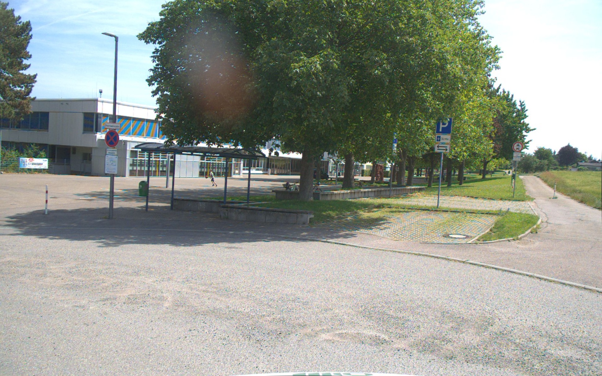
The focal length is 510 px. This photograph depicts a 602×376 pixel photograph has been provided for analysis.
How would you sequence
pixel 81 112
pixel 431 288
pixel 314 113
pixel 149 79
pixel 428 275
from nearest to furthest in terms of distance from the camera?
pixel 431 288, pixel 428 275, pixel 314 113, pixel 149 79, pixel 81 112

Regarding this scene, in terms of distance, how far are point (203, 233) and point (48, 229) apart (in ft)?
16.9

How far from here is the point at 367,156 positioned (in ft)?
70.2

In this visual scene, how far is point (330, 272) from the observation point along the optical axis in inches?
344

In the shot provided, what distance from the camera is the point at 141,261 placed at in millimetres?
9896

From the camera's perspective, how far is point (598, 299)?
22.2ft

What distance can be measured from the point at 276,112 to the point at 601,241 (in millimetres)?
9116

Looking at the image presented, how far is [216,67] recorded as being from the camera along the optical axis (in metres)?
15.5

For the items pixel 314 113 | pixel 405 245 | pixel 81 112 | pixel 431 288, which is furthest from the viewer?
pixel 81 112

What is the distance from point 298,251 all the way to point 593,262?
5874 millimetres

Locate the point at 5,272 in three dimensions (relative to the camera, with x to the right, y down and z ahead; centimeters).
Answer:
(-508, 141, 855)

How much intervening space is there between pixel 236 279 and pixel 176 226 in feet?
28.0

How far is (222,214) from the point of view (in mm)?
17720

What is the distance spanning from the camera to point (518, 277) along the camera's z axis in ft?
27.2

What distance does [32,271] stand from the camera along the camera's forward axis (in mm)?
8742

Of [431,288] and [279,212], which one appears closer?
[431,288]

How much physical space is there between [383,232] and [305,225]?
2.74 metres

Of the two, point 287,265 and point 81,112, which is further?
point 81,112

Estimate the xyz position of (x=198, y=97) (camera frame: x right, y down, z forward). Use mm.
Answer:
(-3401, -2629, 16007)

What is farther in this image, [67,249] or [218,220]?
[218,220]

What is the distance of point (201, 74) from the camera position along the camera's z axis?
631 inches

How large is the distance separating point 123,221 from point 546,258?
13.1m

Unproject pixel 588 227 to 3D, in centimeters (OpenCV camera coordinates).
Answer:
(884, 127, 1585)
